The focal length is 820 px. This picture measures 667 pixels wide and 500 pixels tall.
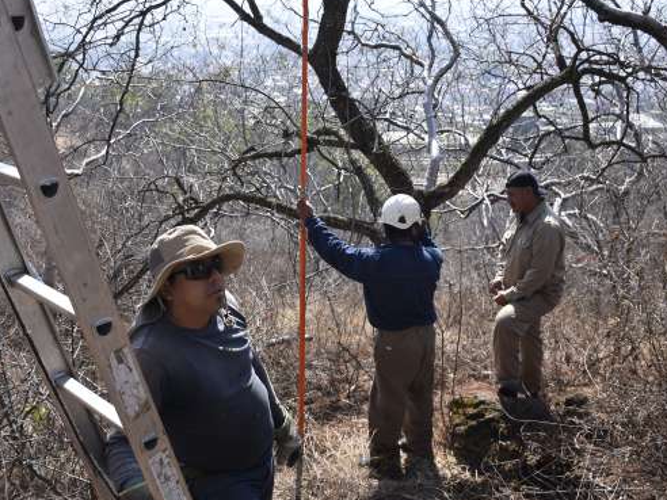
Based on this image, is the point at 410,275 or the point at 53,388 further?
the point at 410,275

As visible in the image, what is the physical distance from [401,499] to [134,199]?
533 cm

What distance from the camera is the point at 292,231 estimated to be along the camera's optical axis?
8784mm

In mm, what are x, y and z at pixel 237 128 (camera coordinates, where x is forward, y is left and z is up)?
(12145, 1427, 1820)

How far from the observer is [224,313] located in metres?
3.32

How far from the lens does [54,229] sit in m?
1.58

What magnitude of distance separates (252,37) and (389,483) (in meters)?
5.67

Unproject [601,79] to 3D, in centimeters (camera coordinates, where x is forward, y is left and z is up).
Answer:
(669, -216, 138)

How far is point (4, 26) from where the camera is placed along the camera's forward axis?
1.46 meters

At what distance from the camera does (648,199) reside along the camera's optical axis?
9.14 metres

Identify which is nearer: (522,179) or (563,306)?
(522,179)

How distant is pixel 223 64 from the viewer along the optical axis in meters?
9.47

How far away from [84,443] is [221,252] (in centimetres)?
112

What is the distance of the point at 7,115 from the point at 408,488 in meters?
4.39

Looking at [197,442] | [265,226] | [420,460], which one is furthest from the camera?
[265,226]

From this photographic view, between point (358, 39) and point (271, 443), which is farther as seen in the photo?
point (358, 39)

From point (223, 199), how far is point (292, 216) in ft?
1.86

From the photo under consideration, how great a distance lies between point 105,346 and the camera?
172 cm

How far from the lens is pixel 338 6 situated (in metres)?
6.21

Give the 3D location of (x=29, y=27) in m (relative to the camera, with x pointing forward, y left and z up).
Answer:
(1.58, 0.60, 0.44)

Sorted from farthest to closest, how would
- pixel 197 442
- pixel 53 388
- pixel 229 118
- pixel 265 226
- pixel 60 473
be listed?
pixel 265 226, pixel 229 118, pixel 60 473, pixel 197 442, pixel 53 388

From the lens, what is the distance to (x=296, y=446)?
3.53 metres

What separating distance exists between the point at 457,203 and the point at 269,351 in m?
8.77
